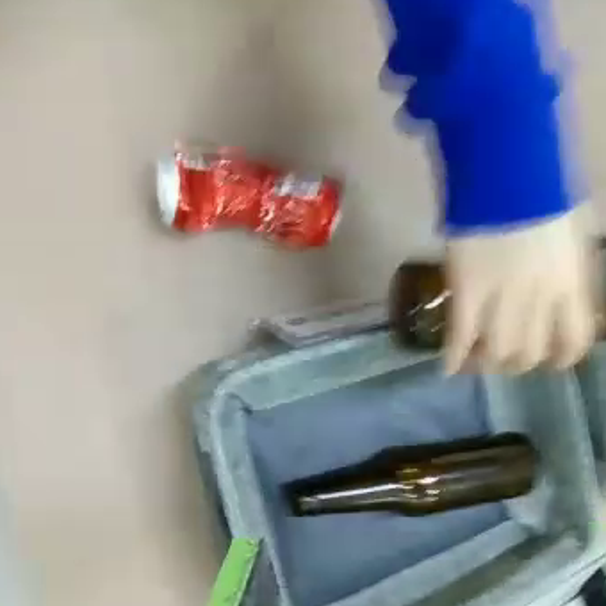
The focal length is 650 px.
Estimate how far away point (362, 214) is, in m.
0.49
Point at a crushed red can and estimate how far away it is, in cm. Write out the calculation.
Location: (218, 189)
Edges: (156, 184), (338, 208)
Size in the image = sqrt((338 - 156)^2 + (208 - 184)^2) = 184 px
Actual size ≈ 12.3 cm
Distance = focal length * actual size / size in the image = 650 * 12.3 / 184 = 43.5 cm
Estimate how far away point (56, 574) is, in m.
0.40
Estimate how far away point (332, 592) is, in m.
0.47
